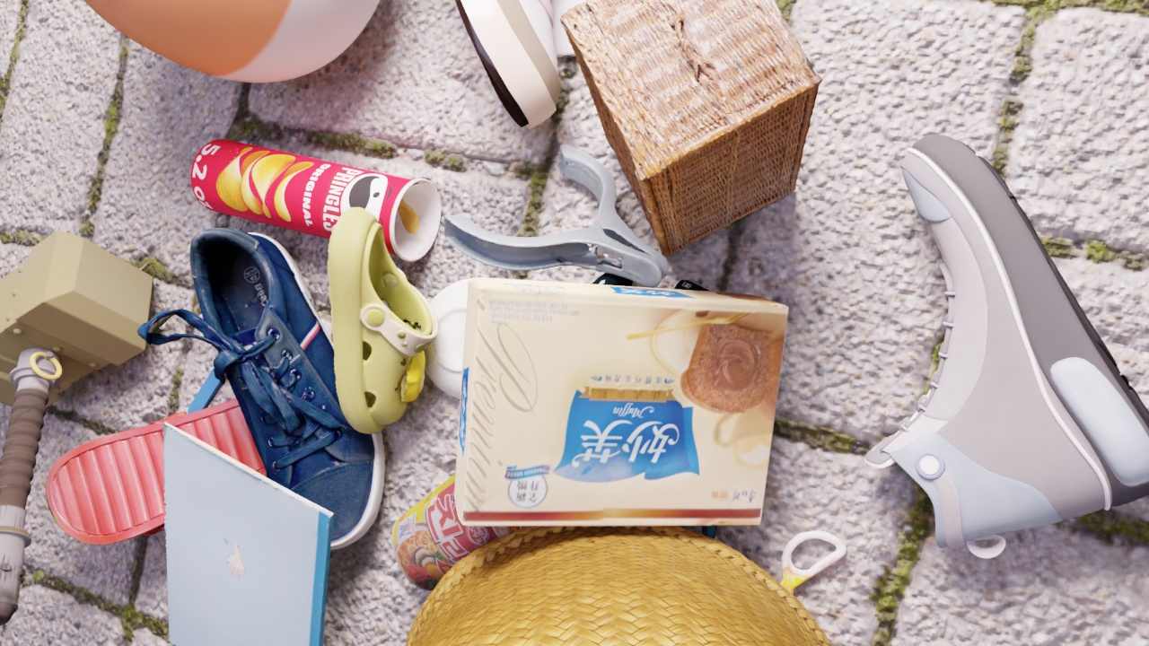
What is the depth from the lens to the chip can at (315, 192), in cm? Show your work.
Edge pixels: (190, 175), (440, 225)
Actual size across the view ~ 22.4 cm
Size in pixels = sqrt((440 - 190)**2 + (225 - 175)**2) = 255 px
Focal length ~ 820 px
Distance = focal length * actual size / size in pixels = 820 * 22.4 / 255 = 72.0 cm
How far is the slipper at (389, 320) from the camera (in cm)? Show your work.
Edge pixels: (362, 208), (376, 433)
Actual size across the view ~ 18.1 cm
Size in pixels = sqrt((376 - 362)**2 + (433 - 208)**2) = 225 px
Distance = focal length * actual size / size in pixels = 820 * 18.1 / 225 = 66.0 cm
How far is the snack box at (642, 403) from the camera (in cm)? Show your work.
Edge pixels: (462, 400), (777, 400)
Actual size across the view ~ 20.9 cm
Size in pixels = 777 - 462 = 315 px
Distance = focal length * actual size / size in pixels = 820 * 20.9 / 315 = 54.4 cm
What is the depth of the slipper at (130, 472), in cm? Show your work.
Edge pixels: (50, 509), (255, 444)
Actual size across the view ~ 20.0 cm
Size in pixels = sqrt((255 - 50)**2 + (509 - 444)**2) = 215 px
Distance = focal length * actual size / size in pixels = 820 * 20.0 / 215 = 76.3 cm
